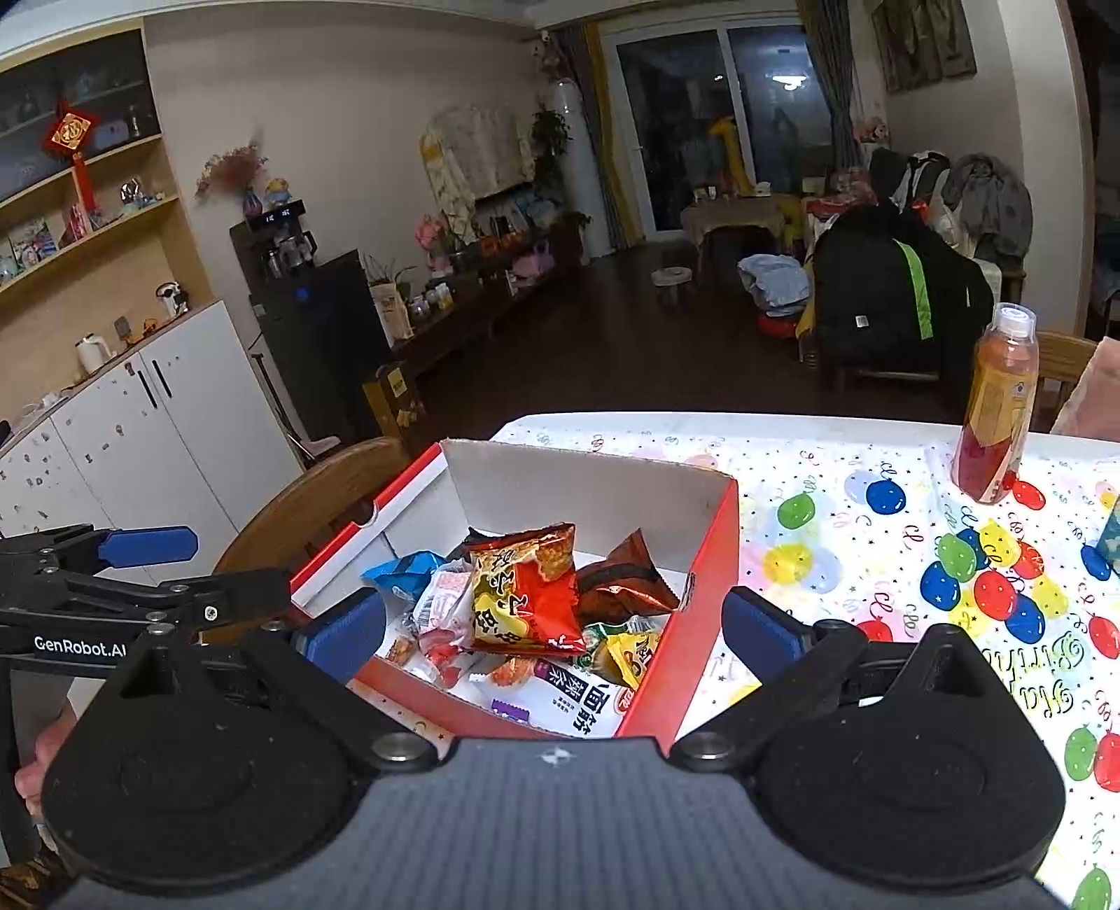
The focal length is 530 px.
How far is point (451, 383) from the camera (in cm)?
281.4
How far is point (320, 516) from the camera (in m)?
0.676
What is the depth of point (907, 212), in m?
1.471
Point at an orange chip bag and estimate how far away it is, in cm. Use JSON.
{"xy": [523, 582], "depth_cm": 32.9}
